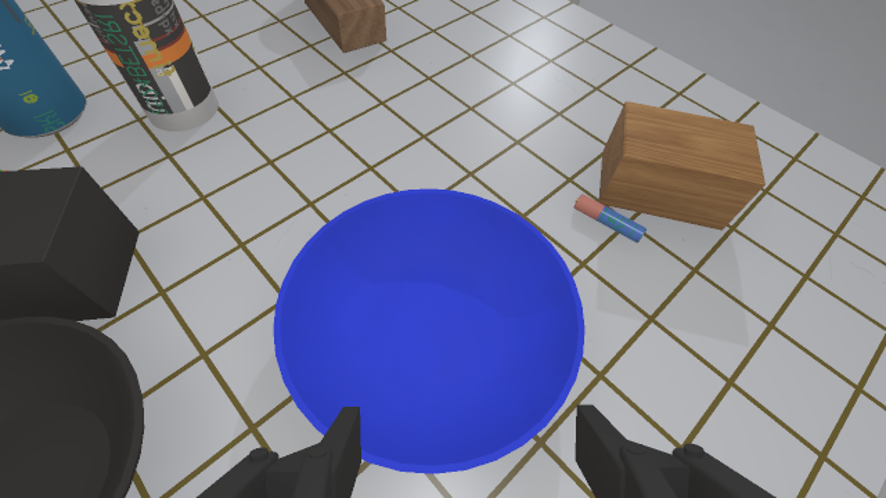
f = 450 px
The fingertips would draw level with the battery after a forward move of 13.2 cm.
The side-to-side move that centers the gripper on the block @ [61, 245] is 17.8 cm left.
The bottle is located 28.0 cm from the end effector's fingertips.
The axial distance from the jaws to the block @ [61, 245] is 6.0 cm.
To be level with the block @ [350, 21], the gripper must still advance 22.7 cm.
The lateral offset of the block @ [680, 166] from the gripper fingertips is 12.6 cm right.
